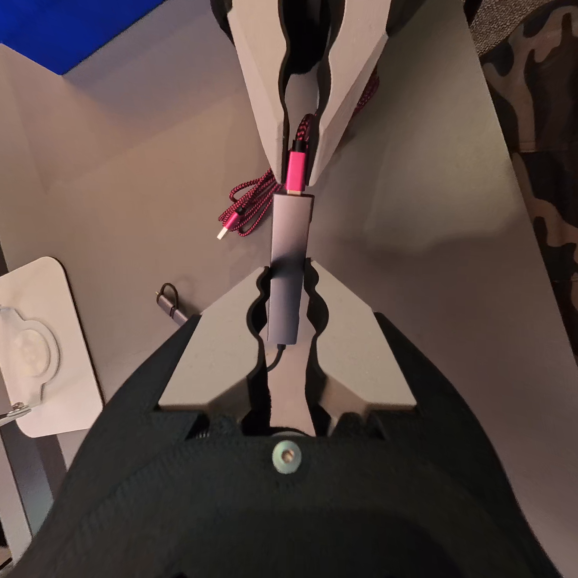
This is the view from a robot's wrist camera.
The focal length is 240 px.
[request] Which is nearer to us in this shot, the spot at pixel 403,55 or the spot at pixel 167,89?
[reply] The spot at pixel 403,55
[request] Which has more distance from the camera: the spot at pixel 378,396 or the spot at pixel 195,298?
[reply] The spot at pixel 195,298
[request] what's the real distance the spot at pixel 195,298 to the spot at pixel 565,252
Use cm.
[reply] ~35.1 cm
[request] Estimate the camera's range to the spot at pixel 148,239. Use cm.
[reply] ~27.3 cm
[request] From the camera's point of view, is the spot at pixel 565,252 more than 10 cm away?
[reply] Yes
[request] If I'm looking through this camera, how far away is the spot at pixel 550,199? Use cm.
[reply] ~21.4 cm
